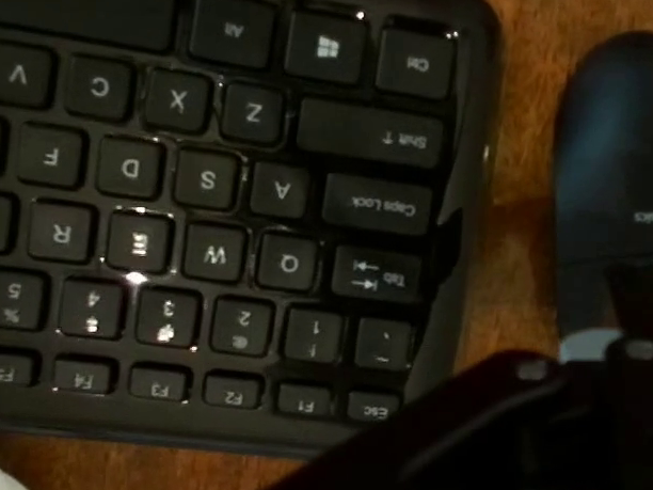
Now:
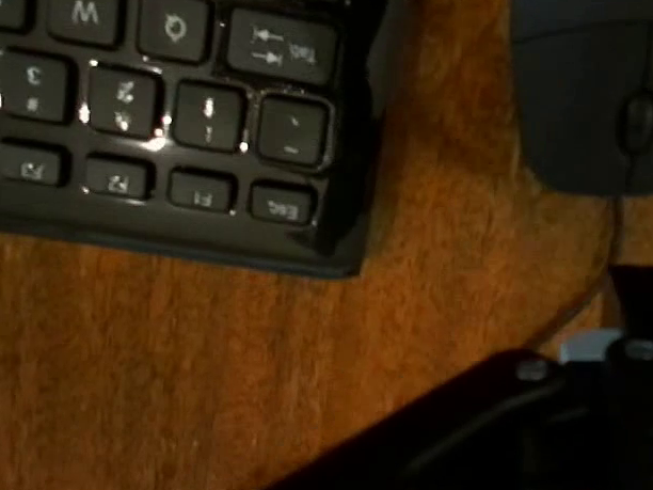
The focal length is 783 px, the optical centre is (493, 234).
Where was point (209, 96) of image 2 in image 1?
[315, 318]
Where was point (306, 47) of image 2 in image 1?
[397, 274]
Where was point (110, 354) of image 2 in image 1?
out of view
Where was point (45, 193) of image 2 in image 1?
[167, 407]
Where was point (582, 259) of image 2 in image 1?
hidden
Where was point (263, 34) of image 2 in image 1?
[361, 265]
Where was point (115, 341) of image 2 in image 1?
out of view
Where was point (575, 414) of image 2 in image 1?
on the gripper
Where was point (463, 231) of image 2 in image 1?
hidden
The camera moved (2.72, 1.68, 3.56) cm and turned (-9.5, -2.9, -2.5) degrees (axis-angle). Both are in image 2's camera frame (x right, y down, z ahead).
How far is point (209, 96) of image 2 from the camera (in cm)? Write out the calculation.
Same point in image 1: (315, 318)
Lens distortion: small
Without the rotation = (315, 318) rotated by (9.5, 2.9, 2.5) degrees = (356, 181)
Shift in x = 356 - 209 = 147 px
Pixels from centre = 356 - 493 = -137 px
Depth = (focal length · move right - pixels from centre · move ahead) / shift = (783 · 2.72 - (-137) · 3.56) / 147 = (2129.76 - (-487.72)) / 147 = 2617.48 / 147 = 17.8 cm
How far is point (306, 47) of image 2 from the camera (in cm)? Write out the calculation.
Same point in image 1: (397, 274)
Lens distortion: small
Without the rotation = (397, 274) rotated by (9.5, 2.9, 2.5) degrees = (438, 140)
Shift in x = 438 - 306 = 132 px
Pixels from centre = 438 - 493 = -55 px
Depth = (focal length · move right - pixels from centre · move ahead) / shift = (783 · 2.72 - (-55) · 3.56) / 132 = (2129.76 - (-195.8)) / 132 = 2325.56 / 132 = 17.6 cm
